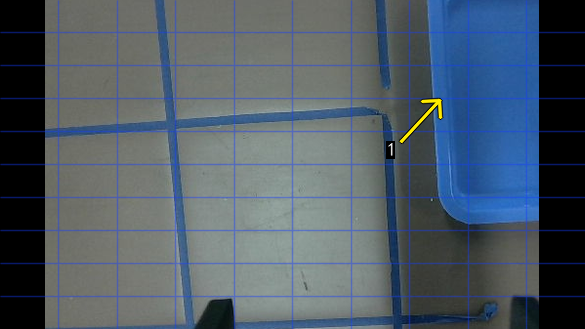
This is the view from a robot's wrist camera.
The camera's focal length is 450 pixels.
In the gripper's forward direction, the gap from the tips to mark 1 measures 30.9 centimetres.
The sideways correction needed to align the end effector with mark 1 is 9.0 centimetres right.
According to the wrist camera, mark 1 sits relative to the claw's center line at 6.6 centimetres up.
